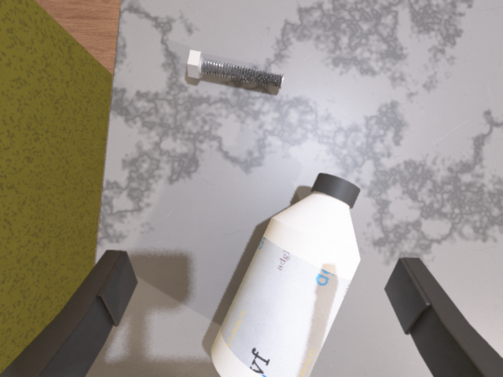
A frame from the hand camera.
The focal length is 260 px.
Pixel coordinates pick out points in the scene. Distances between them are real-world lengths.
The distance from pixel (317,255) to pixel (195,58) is 164mm.
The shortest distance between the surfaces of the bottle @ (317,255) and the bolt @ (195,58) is 76mm.
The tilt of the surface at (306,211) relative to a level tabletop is 54°.
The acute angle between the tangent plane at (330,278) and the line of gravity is 73°.
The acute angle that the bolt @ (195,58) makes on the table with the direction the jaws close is 10°.
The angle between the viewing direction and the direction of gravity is 3°.
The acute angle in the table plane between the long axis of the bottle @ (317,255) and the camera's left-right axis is 65°.
